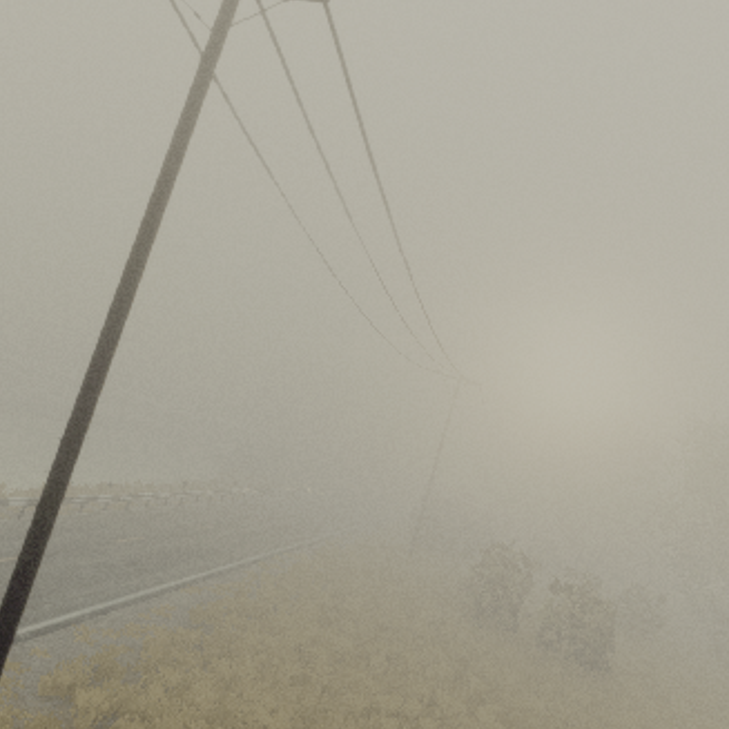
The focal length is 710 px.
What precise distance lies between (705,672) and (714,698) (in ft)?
15.4

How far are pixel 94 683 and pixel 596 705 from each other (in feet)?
52.2

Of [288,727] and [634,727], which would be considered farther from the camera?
[634,727]

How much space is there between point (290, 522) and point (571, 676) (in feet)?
71.2

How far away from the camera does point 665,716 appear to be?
26.1m

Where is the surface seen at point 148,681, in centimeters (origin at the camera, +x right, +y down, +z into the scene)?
(-475, 684, 1641)

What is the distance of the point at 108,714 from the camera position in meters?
14.9

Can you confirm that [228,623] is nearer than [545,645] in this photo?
Yes

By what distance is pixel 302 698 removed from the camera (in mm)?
18439

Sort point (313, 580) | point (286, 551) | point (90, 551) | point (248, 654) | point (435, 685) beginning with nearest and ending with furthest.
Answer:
point (248, 654), point (435, 685), point (90, 551), point (313, 580), point (286, 551)

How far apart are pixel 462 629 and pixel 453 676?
5867 millimetres

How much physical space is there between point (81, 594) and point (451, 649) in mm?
12333

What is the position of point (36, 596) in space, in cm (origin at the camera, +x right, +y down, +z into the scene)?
(-875, 609, 1973)

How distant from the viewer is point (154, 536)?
30907 mm

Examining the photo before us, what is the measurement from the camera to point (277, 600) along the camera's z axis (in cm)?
2666

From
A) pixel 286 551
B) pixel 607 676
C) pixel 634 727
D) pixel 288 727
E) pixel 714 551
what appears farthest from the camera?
pixel 714 551

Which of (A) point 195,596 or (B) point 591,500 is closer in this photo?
(A) point 195,596
